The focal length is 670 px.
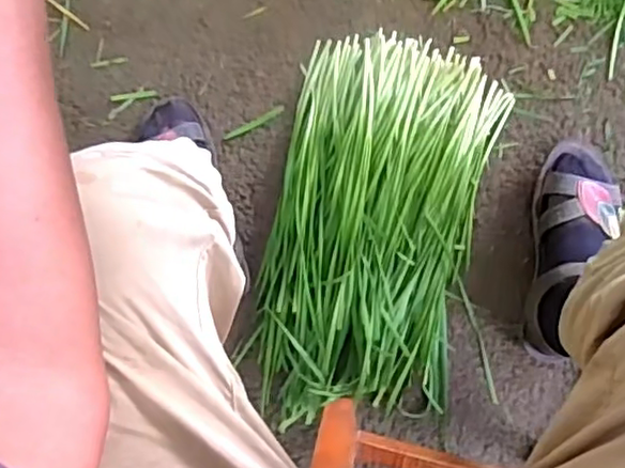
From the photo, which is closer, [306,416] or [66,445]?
[66,445]

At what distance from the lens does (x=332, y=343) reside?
73.1 centimetres

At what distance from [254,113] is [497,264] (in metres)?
0.33

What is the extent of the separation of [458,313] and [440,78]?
0.26 metres

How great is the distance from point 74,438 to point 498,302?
56.6cm

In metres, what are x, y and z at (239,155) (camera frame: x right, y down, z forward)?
(-0.084, -0.091, 0.776)

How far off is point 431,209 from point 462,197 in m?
0.04

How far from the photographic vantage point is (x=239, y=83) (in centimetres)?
77.4

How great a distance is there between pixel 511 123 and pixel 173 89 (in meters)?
0.39

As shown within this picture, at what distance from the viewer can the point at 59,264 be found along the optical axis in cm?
28.0

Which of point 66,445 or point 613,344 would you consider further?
point 613,344

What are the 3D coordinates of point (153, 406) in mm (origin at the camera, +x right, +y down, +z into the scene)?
(-80, 87, 341)

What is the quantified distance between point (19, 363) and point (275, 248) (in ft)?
1.64

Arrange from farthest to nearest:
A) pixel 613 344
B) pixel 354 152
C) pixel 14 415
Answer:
pixel 354 152, pixel 613 344, pixel 14 415

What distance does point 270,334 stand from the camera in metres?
0.76

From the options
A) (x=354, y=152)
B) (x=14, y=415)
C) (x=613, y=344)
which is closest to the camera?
(x=14, y=415)

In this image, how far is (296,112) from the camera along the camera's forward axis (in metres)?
0.76

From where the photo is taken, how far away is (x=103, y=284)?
320mm

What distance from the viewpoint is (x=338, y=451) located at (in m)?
0.59

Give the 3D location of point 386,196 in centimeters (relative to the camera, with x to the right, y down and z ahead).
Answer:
(8.0, -4.1, 71.5)

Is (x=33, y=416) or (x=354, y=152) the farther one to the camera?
(x=354, y=152)

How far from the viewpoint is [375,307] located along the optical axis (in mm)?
726

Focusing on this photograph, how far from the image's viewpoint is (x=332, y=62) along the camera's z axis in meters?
0.73
